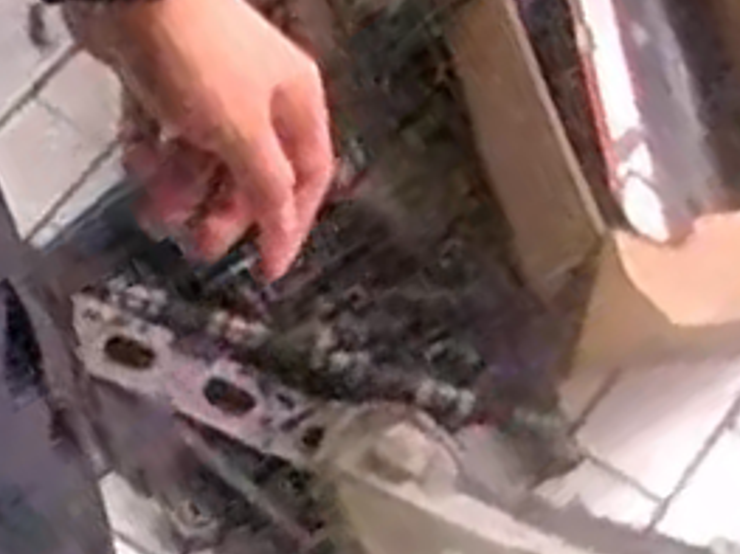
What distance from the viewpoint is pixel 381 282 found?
157.0cm

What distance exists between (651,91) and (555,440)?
297mm

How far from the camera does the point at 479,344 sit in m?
1.525

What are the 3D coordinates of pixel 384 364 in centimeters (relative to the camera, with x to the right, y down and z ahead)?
(1.2, 7.4, 155.6)

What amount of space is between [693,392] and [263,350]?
0.384 metres

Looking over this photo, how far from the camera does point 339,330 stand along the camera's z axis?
1573 millimetres

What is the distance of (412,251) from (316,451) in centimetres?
19.7

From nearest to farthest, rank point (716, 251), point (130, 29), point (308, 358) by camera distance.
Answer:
point (130, 29)
point (716, 251)
point (308, 358)

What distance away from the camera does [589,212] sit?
1.463 metres

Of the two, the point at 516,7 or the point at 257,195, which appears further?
the point at 516,7

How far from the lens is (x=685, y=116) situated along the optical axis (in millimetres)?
1508

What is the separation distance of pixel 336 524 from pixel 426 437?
0.144 m

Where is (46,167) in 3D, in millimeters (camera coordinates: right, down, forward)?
(-164, -55, 928)

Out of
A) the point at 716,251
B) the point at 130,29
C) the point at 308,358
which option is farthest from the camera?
the point at 308,358

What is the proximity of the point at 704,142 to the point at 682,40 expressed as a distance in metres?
0.092

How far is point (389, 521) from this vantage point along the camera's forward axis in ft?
4.682

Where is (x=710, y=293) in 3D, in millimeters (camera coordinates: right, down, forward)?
(256, 13, 1382)

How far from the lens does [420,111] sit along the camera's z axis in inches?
61.78

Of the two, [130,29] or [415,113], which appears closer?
[130,29]

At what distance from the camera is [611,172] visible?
143.6 cm

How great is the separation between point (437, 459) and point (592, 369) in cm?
33.3

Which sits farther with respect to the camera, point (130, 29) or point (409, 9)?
point (409, 9)

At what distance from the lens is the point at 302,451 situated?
1.493 metres
